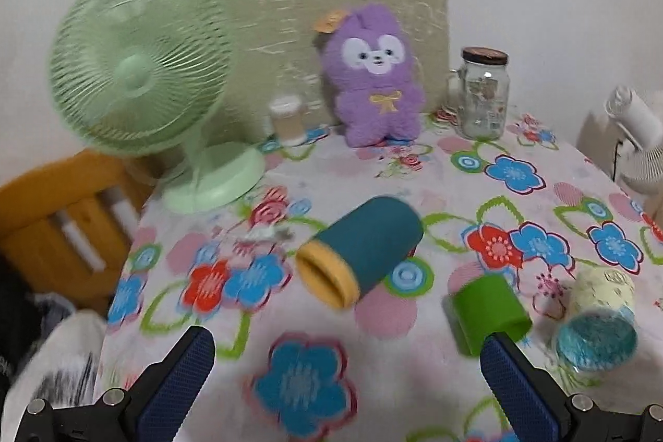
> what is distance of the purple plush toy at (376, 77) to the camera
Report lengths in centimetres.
Its depth is about 41.2cm.
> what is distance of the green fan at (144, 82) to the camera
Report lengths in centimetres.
Its depth is about 23.9cm.
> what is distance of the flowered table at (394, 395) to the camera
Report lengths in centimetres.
Its depth is about 21.4cm.
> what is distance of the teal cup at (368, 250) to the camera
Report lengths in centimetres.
Its depth is about 25.7cm.
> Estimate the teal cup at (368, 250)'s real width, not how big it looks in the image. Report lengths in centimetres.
Somewhere near 6.3cm.
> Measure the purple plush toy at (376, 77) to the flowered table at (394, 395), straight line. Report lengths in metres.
The distance is about 0.395m.
